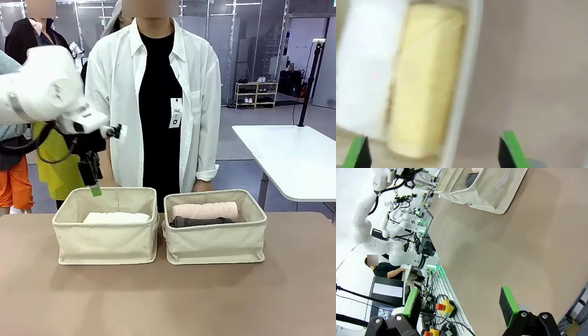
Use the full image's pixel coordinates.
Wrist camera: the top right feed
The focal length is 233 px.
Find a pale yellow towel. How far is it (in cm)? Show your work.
Pixel: (427, 80)
Edges: (411, 157), (439, 5)
Size in pixels = √((439 − 411)² + (157 − 5)²) = 155 px
Physical size ≈ 21.1 cm
Depth = focal length × physical size ÷ size in pixels = 233 × 21.1 ÷ 155 = 31.7 cm
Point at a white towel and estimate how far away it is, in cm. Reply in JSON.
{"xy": [368, 61], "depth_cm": 30.0}
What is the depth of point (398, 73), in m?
0.310
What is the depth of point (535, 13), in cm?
34.8
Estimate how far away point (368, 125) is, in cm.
32.0
